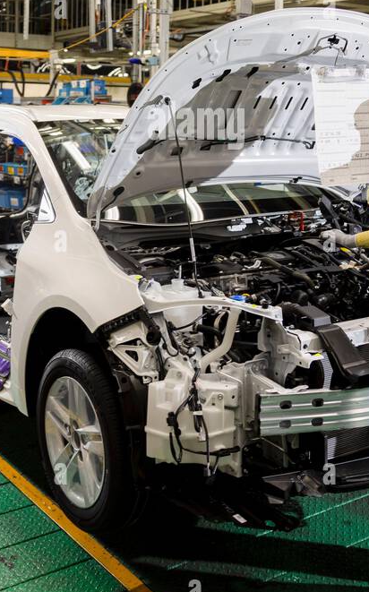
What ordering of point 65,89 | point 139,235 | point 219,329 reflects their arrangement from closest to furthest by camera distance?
point 219,329, point 139,235, point 65,89

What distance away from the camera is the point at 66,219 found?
10.5ft

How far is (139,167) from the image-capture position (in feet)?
10.2

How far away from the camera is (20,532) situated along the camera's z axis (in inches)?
134

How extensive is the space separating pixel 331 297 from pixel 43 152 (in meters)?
1.42

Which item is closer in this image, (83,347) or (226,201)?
(83,347)

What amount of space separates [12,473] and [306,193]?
2039 millimetres

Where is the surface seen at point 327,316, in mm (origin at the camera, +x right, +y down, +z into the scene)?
(535, 72, 2943)

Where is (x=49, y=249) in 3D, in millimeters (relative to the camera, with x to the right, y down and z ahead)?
(-562, -198, 3253)

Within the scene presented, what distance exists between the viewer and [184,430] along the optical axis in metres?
2.64

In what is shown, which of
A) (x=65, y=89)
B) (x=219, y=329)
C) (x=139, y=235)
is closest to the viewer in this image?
(x=219, y=329)

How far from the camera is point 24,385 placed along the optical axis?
11.5 ft

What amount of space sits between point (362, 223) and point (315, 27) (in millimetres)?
1309

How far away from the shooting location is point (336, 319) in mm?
3111

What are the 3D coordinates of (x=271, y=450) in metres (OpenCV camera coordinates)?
(0.29, 0.51, 2.70)

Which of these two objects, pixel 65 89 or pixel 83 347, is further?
pixel 65 89

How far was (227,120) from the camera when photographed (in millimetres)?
3469

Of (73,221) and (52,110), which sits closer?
(73,221)

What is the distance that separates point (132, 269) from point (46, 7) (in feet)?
67.8

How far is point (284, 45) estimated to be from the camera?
298 cm

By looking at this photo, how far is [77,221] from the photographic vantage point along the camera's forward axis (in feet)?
10.3

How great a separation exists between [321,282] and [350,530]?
3.45 ft

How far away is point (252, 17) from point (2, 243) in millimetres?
3189
